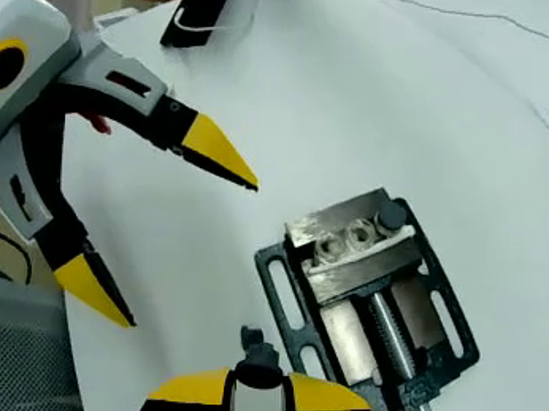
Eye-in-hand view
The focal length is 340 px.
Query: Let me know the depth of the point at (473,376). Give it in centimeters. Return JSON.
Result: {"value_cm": 20.0}
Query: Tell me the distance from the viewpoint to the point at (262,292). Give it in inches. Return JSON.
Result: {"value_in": 9.9}
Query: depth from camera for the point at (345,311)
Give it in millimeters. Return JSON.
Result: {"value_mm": 213}
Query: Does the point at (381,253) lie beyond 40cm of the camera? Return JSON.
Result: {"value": false}
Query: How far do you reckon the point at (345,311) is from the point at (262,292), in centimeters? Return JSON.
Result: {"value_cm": 6.9}
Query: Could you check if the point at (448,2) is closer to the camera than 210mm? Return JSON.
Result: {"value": false}
